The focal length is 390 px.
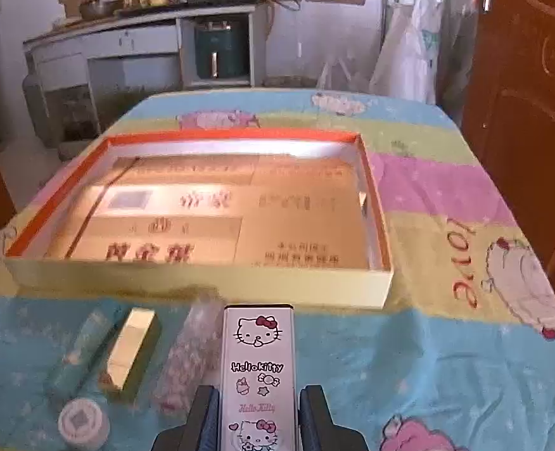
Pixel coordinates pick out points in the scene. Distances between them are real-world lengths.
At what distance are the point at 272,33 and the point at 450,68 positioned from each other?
0.94 m

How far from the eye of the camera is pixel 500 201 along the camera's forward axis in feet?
1.28

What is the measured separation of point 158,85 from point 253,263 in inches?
78.11

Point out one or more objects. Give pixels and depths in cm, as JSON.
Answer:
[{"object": "round white cap", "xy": [83, 422], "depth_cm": 17.7}, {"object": "shiny gold rectangular block", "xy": [130, 353], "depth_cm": 21.1}, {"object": "pale blue tube", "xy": [80, 356], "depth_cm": 21.6}, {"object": "desk", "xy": [491, 367], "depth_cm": 21.7}, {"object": "white rectangular Hello Kitty case", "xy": [258, 419], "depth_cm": 10.6}]

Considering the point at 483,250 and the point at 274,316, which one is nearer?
the point at 274,316

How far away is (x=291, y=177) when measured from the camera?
392mm

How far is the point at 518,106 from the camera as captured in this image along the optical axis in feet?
2.42

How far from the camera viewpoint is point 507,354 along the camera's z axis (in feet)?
0.74

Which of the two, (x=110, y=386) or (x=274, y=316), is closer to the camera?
(x=274, y=316)

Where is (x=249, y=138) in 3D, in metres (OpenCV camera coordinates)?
(-0.031, -0.099, 0.434)

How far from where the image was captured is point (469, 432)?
181mm

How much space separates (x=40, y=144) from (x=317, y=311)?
8.704 feet

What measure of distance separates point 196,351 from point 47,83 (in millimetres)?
2111

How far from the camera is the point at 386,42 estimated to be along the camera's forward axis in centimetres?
153.7

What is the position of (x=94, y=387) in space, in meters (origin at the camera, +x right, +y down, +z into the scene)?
(-0.113, 0.096, 0.207)

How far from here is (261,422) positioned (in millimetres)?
105

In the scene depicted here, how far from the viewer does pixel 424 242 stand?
0.32m

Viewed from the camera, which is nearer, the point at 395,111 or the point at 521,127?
the point at 395,111
